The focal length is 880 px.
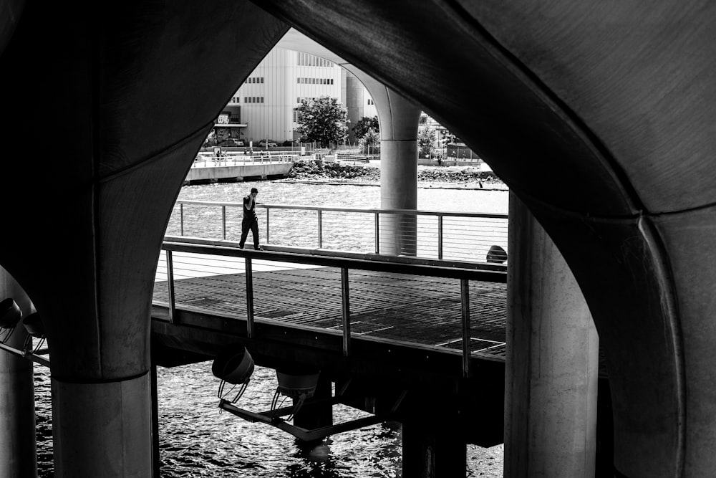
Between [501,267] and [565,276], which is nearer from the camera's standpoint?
[565,276]

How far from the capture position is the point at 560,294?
17.2 ft

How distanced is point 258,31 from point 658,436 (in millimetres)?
3972

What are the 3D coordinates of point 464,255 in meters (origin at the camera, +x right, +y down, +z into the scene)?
(2.34, 0.36, 19.36)

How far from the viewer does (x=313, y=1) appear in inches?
99.3

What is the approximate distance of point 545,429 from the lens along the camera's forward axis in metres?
5.34

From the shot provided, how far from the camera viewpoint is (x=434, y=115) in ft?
9.89

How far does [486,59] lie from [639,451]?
1760 mm

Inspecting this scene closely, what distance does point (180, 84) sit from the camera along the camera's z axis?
5.96 meters

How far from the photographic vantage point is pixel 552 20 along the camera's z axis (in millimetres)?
2355

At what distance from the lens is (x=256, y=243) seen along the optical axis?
15.4 m

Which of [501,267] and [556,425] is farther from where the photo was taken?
[501,267]

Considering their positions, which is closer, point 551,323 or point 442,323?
point 551,323

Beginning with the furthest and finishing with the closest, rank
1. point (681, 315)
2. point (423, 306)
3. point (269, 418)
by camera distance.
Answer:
point (423, 306) > point (269, 418) > point (681, 315)

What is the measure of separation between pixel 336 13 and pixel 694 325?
1625mm

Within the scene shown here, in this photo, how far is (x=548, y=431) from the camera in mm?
5336

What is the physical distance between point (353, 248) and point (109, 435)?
15007 mm

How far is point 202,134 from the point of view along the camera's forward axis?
6.43m

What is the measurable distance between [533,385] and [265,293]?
561 centimetres

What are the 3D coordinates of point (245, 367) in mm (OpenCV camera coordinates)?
(-972, 1105, 7578)

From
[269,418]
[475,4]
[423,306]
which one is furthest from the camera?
[423,306]

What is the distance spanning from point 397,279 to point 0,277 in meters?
4.94

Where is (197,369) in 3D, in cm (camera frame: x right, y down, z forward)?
(-454, 368, 2481)
